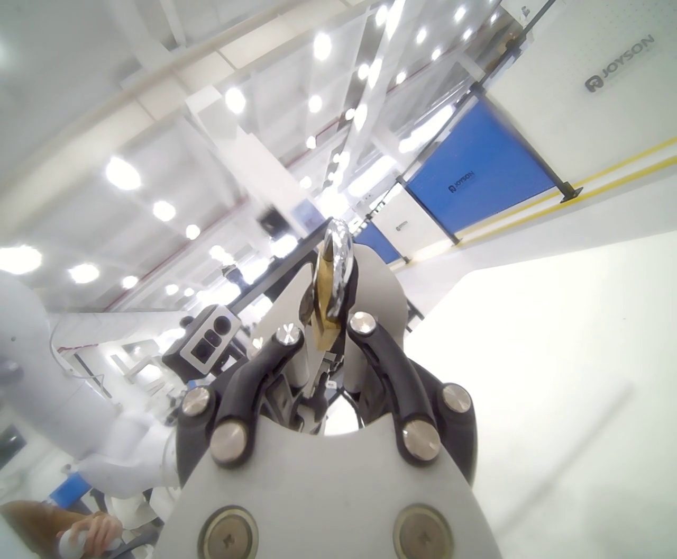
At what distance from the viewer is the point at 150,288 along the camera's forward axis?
5241 millimetres

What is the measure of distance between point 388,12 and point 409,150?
254.0cm

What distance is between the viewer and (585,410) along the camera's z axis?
221mm

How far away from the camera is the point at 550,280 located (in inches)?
16.29

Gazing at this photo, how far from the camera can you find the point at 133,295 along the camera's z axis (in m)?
5.022

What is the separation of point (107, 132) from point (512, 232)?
159.02 inches

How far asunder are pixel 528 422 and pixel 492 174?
2.572 meters

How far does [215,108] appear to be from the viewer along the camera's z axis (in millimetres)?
2634

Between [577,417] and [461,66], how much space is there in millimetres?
7365

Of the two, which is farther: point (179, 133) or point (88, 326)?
point (88, 326)

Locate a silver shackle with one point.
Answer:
[339, 255]

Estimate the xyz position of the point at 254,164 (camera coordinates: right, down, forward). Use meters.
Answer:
(-1.009, -1.285, 3.147)

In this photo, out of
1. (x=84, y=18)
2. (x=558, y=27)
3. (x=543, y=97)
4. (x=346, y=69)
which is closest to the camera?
(x=558, y=27)

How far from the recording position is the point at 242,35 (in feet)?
9.095

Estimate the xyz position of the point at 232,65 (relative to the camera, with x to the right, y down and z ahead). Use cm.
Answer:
(-113.7, -224.5, 270.8)

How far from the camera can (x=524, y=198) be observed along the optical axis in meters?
2.210

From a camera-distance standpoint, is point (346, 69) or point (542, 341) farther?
point (346, 69)

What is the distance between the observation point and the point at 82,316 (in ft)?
14.336
